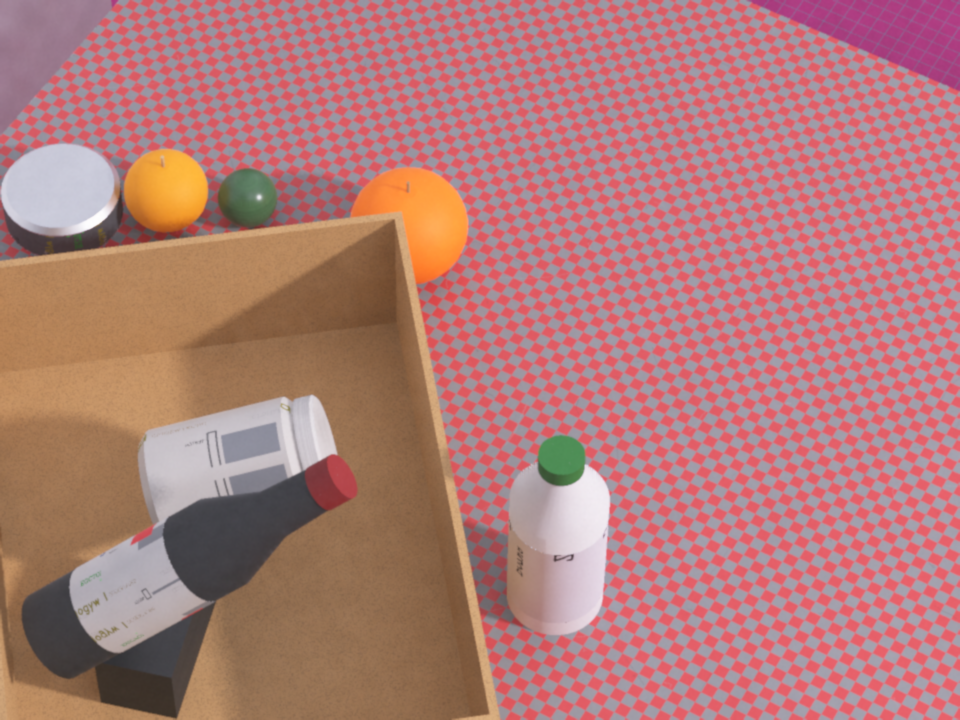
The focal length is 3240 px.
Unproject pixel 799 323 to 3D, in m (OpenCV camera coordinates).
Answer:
(0.226, -0.026, 2.289)

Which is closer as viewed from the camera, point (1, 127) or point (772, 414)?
point (772, 414)

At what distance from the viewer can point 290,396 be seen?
7.364 ft

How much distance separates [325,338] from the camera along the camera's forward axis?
2274mm

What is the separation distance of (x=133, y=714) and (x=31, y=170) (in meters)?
0.440

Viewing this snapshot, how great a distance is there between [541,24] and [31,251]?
43.1 centimetres

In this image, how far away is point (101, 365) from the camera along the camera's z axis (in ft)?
7.410

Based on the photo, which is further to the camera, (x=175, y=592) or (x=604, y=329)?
(x=604, y=329)

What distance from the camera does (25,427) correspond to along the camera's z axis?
2227 mm

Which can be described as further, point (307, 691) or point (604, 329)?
point (604, 329)

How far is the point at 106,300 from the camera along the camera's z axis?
7.245 feet

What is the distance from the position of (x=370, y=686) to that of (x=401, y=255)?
0.290m

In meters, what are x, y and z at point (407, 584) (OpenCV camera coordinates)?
(-0.048, 0.149, 2.155)

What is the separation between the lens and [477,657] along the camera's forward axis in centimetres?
199.6

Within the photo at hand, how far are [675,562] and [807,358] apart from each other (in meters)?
0.196

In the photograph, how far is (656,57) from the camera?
2.435 metres

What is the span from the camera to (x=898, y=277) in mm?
2314
